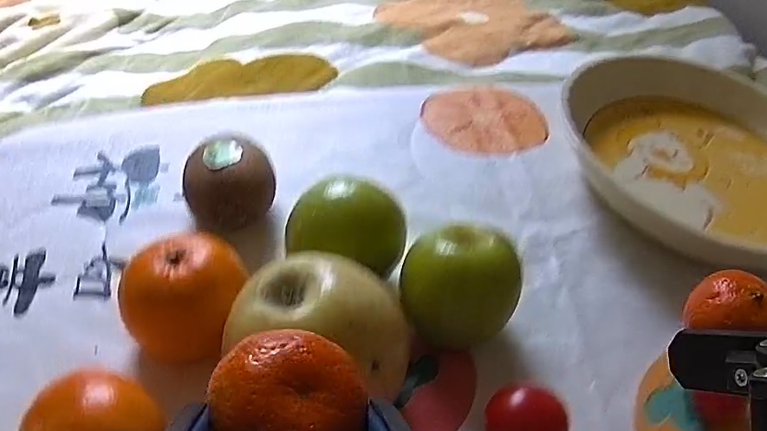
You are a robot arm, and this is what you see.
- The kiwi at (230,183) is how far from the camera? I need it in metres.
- 0.319 m.
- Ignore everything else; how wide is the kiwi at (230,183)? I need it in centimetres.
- 4.8 cm.
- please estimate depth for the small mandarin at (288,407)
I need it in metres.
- 0.136 m.
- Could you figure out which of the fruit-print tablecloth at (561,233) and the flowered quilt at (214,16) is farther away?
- The flowered quilt.
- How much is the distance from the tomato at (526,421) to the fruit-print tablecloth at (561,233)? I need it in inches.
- 5.2 in.
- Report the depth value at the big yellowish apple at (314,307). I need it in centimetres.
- 22.0 cm.
